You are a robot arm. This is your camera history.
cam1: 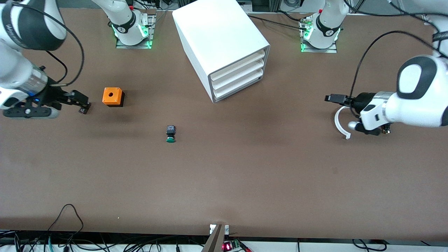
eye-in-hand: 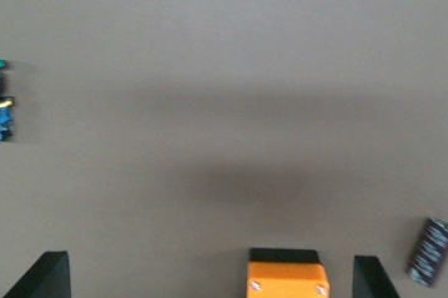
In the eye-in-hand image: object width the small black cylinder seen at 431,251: 3.2 centimetres
